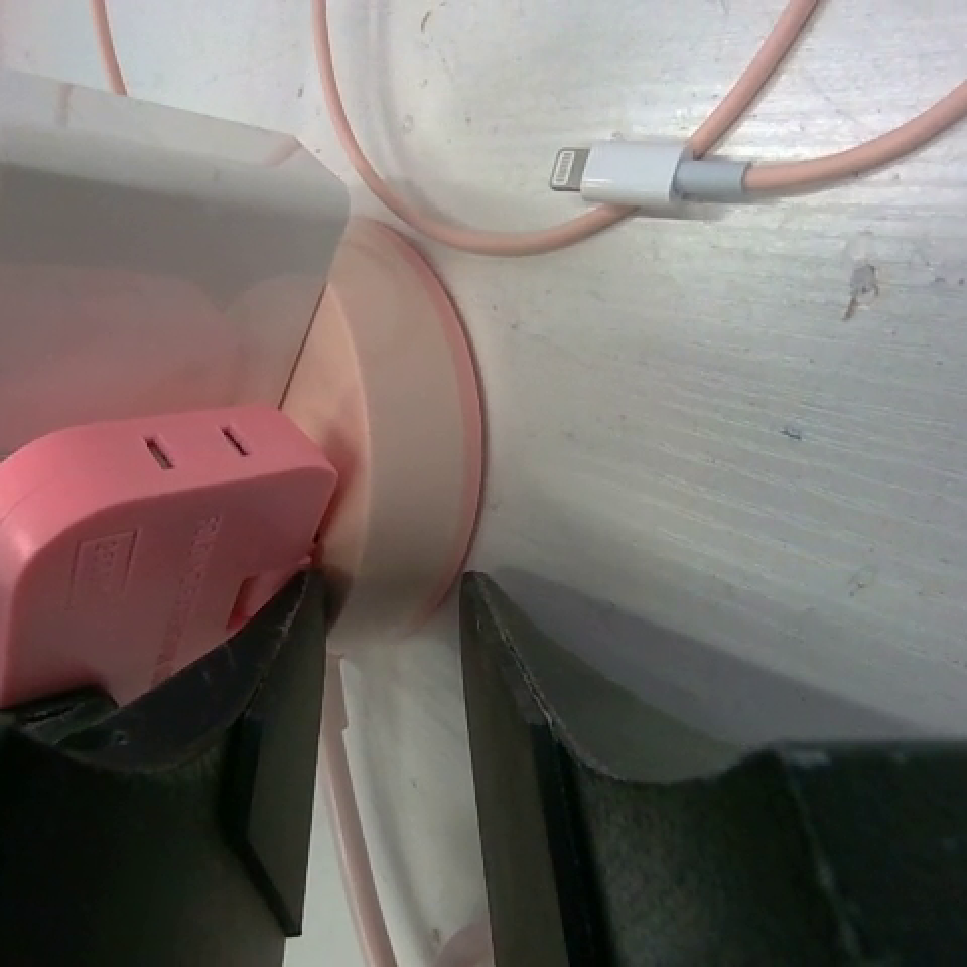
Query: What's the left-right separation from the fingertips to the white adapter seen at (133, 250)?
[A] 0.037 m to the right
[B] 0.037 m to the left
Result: B
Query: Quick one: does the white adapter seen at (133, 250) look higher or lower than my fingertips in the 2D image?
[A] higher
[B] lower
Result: A
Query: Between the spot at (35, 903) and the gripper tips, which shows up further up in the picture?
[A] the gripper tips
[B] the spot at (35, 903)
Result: A
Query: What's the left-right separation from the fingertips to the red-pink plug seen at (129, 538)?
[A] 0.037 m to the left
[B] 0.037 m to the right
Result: A
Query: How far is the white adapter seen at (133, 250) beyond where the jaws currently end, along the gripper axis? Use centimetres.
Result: 1.7 cm
